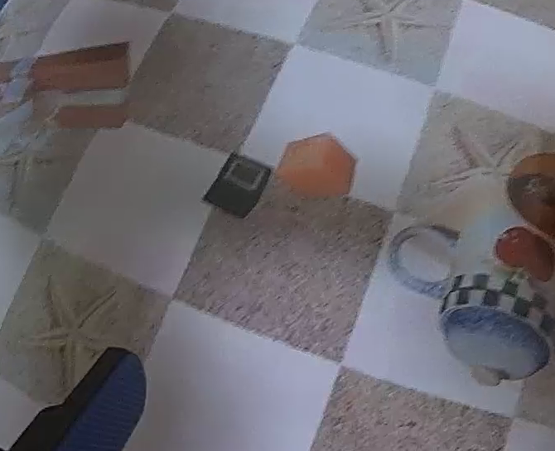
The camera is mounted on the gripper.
the spot at column 236, row 277 depth value: 7 inches
the spot at column 60, row 48 depth beyond the spot at column 351, row 335: 2 inches
distance between the spot at column 236, row 277 and the spot at column 436, row 322: 3 inches
the spot at column 263, row 199 depth value: 8 inches
depth of the spot at column 147, row 146: 8 inches
depth at the spot at column 436, row 322: 7 inches
the spot at column 60, row 48 → the spot at column 263, row 199 length: 6 inches
